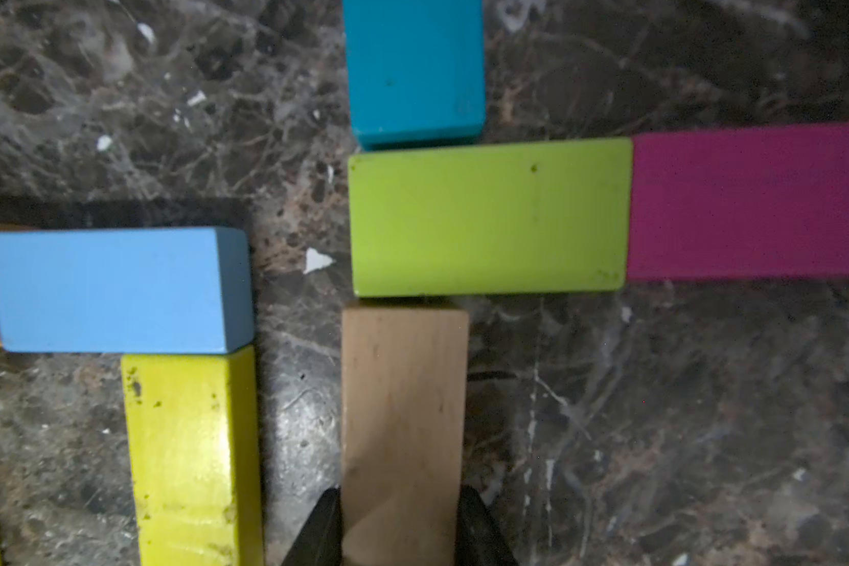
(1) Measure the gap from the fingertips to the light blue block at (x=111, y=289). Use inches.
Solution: 3.5 inches
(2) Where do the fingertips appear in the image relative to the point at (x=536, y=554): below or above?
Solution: Above
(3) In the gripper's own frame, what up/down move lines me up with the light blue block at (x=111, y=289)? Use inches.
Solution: 2.1 inches up
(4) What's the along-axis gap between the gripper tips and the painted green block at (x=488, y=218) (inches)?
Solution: 0.5 inches
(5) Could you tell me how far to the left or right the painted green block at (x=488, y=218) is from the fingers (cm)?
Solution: 2.0 centimeters right
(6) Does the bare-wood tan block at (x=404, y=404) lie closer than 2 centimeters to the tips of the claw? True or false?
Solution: False
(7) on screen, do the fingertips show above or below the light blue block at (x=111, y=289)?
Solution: Below
